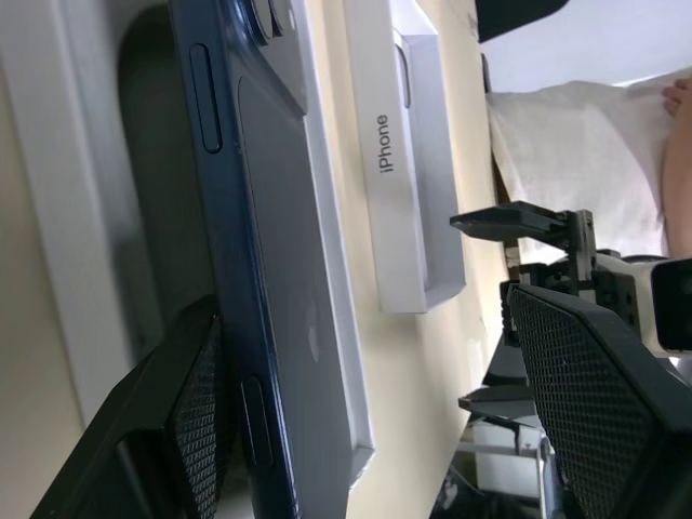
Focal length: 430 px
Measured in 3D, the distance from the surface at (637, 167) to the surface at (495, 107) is 19.7 cm.
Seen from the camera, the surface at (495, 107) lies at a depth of 58.8 cm.
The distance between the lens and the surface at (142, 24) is 9.5 cm.
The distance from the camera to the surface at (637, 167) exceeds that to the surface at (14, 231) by 46.8 cm.
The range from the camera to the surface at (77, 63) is 8.2 cm.
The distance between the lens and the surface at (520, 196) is 58.6 cm.
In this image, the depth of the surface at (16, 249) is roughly 7.4 cm.
